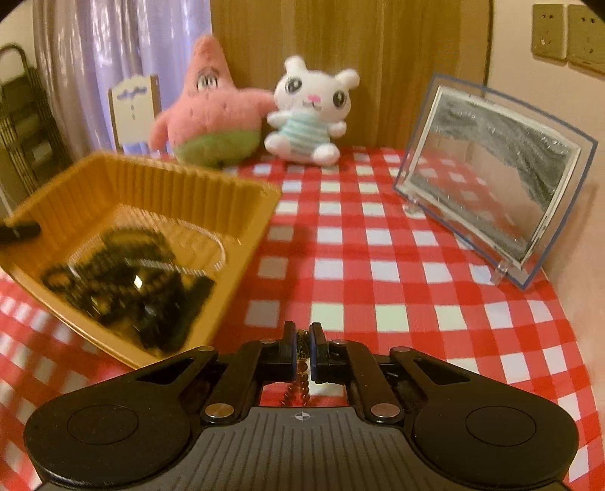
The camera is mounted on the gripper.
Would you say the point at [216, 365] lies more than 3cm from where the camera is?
Yes
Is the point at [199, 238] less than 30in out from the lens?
Yes
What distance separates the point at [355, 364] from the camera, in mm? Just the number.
78
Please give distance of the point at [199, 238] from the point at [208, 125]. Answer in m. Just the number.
0.195
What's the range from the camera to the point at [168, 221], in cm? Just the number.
30.3
